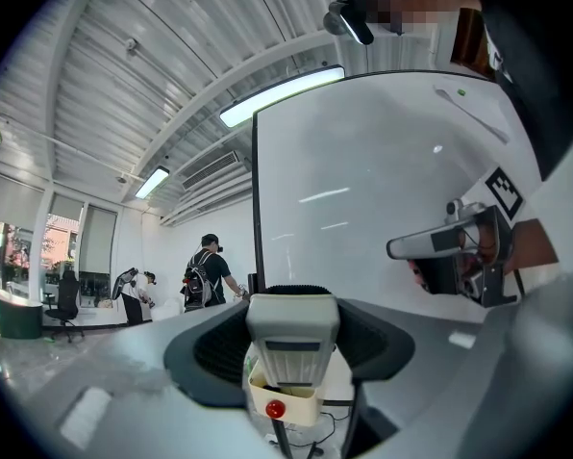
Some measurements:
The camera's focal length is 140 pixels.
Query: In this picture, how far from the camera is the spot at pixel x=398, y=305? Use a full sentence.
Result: From the lens, the spot at pixel x=398, y=305 is about 21.8 centimetres away.
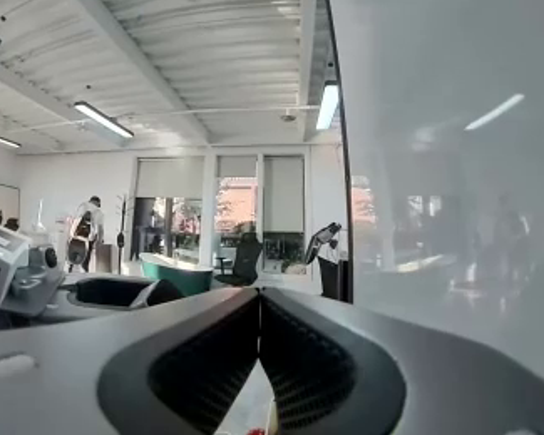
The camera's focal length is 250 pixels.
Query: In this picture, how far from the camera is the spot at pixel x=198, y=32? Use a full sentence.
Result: From the lens, the spot at pixel x=198, y=32 is about 167.9 centimetres away.
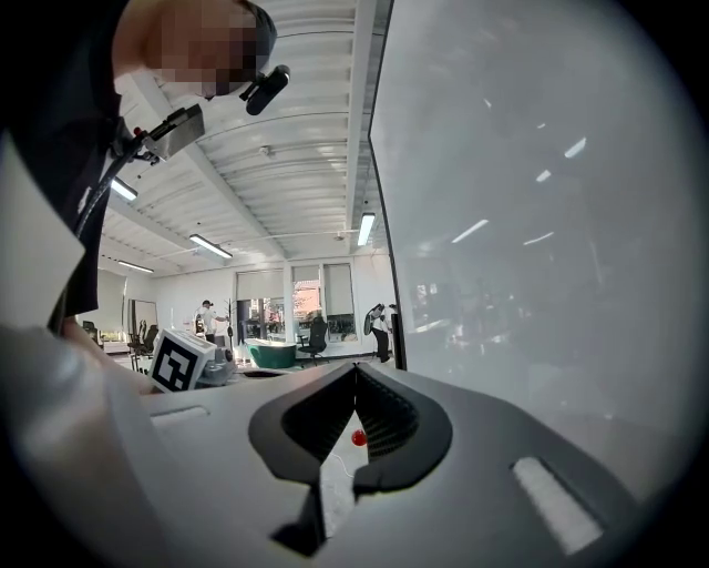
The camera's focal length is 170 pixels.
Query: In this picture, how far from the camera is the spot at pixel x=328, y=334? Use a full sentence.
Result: From the lens, the spot at pixel x=328, y=334 is about 357.3 centimetres away.
